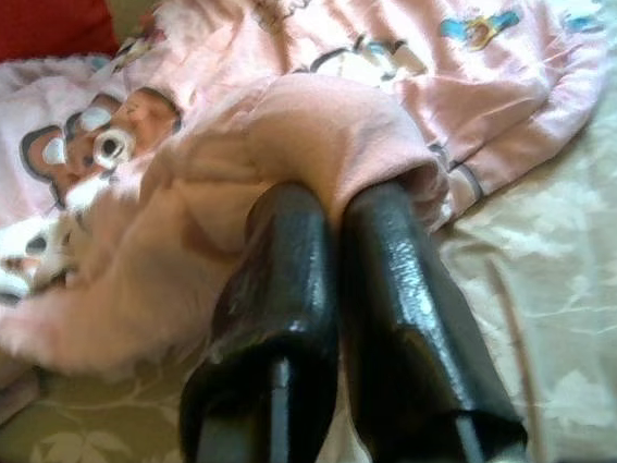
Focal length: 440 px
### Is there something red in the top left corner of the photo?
Yes, there is.

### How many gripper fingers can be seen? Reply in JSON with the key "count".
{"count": 2}

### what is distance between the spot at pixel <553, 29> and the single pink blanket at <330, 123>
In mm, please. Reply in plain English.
633mm

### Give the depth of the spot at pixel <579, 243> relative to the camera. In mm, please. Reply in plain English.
Estimated at 399mm.

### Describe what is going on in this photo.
A gripper with two dark, shiny fingers is reaching down to a soft pink cloth with cartoon animal faces printed on it. The cloth lies bunched up on a pale surface with a leaf pattern, and something red shows in the top left corner.

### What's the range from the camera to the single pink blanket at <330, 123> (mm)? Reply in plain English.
The depth is 86mm.

